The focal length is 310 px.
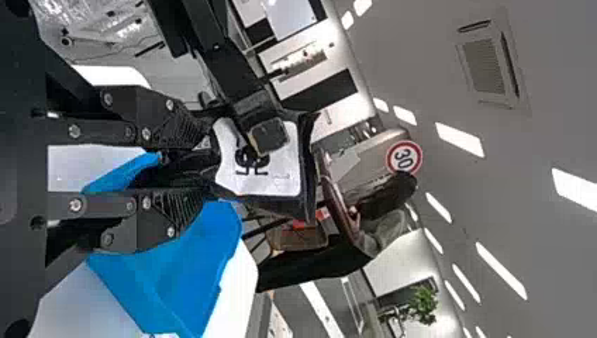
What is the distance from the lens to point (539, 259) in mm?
3373

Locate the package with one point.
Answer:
(264, 172)

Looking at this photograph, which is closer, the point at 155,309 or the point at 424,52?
the point at 155,309

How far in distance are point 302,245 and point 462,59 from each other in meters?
2.514

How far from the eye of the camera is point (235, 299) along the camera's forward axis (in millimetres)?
673

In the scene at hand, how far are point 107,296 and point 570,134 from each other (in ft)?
9.612

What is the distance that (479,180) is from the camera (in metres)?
3.896

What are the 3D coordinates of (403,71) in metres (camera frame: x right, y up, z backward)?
(1.532, 1.474, -4.639)

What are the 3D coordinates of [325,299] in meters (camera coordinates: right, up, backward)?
(0.325, -1.836, -4.256)

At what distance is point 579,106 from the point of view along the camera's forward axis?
6.800 feet

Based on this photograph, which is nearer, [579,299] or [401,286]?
[579,299]

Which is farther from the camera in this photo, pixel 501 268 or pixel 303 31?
pixel 303 31

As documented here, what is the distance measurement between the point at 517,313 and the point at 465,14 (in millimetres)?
4295

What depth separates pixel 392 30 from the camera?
14.526ft

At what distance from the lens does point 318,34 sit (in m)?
6.315

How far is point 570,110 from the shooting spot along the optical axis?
84.73 inches

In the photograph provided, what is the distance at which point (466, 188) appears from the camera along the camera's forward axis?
432.7cm

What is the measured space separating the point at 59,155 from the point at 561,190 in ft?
10.830
